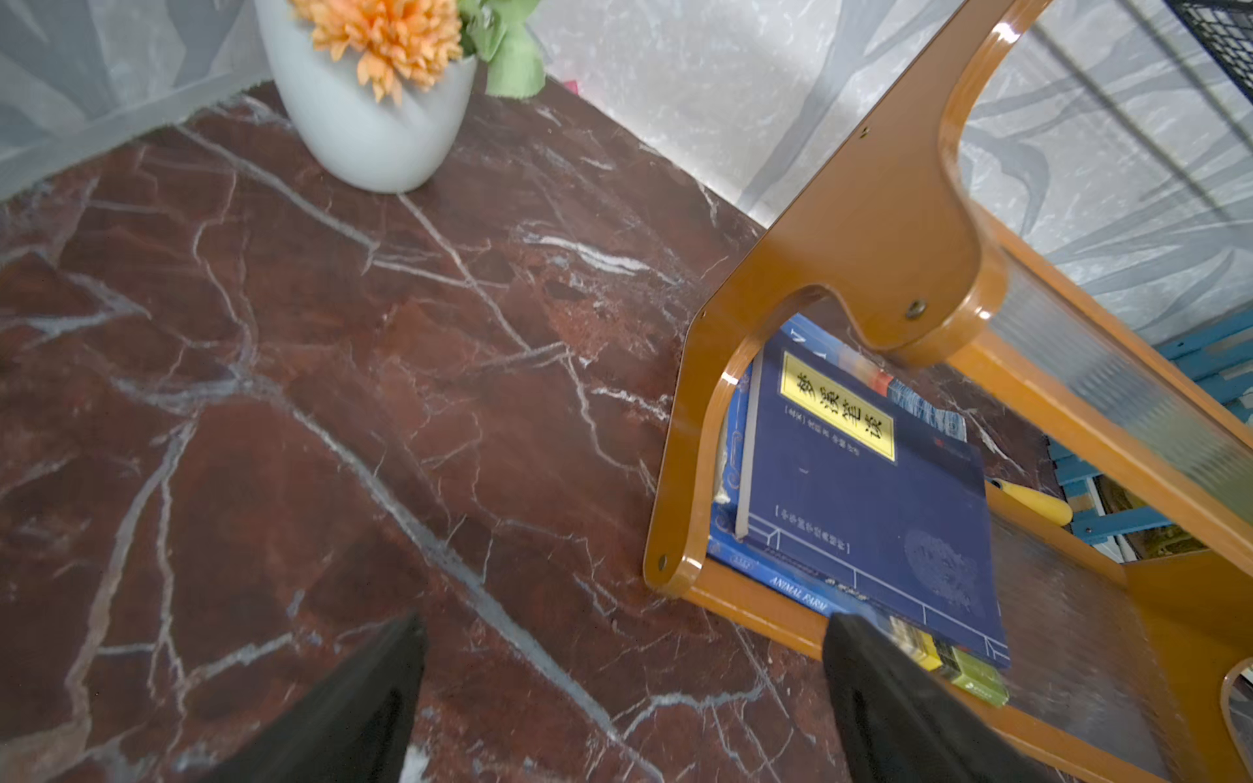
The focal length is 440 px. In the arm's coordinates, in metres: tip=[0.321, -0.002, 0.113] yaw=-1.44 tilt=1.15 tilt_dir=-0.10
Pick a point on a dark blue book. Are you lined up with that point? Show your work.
Dark blue book: at (863, 504)
Where the gripper would land if lowered straight down: (501, 677)
Offset right in the image ≈ 0.179 m
Offset up in the image ≈ 0.080 m
Image right, in the arm's axes = (cos(yaw), sin(yaw)) = (cos(-1.44), sin(-1.44)) = (0.130, -0.991)
Image up, in the arm's axes = (-sin(yaw), cos(yaw)) = (0.991, 0.130)
Move = offset right × image right + offset up × image up = 0.179 × (0.130, -0.991) + 0.080 × (0.991, 0.130) = (0.103, -0.167) m
Target = tip + move = (0.321, -0.002) + (0.103, -0.167) = (0.424, -0.169) m
Length of the move = √(0.103² + (-0.167)²) = 0.196 m
Lined up (within 0.02 m)? 0.196 ≥ 0.02, so no
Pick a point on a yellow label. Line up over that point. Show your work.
Yellow label: at (811, 389)
Where the gripper would land if lowered straight down: (501, 677)
Offset right in the image ≈ 0.154 m
Offset up in the image ≈ 0.142 m
Image right, in the arm's axes = (cos(yaw), sin(yaw)) = (cos(-1.44), sin(-1.44)) = (0.130, -0.991)
Image up, in the arm's axes = (-sin(yaw), cos(yaw)) = (0.991, 0.130)
Move = offset right × image right + offset up × image up = 0.154 × (0.130, -0.991) + 0.142 × (0.991, 0.130) = (0.161, -0.134) m
Target = tip + move = (0.321, -0.002) + (0.161, -0.134) = (0.482, -0.136) m
Length of the move = √(0.161² + (-0.134)²) = 0.209 m
Lined up before moving (within 0.02 m)? 0.209 ≥ 0.02, so no
